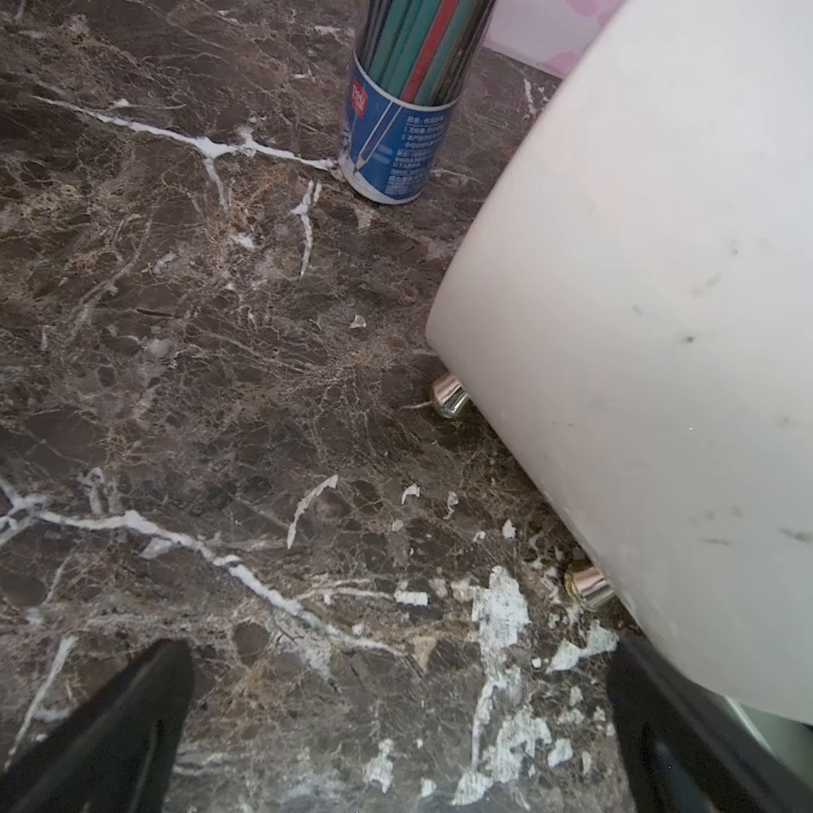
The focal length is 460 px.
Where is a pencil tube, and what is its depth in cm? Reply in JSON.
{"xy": [393, 133], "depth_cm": 26.4}
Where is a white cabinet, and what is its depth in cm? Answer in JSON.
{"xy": [784, 351], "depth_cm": 9.4}
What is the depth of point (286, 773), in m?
0.20
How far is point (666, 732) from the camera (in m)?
0.08
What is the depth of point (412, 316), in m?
0.29
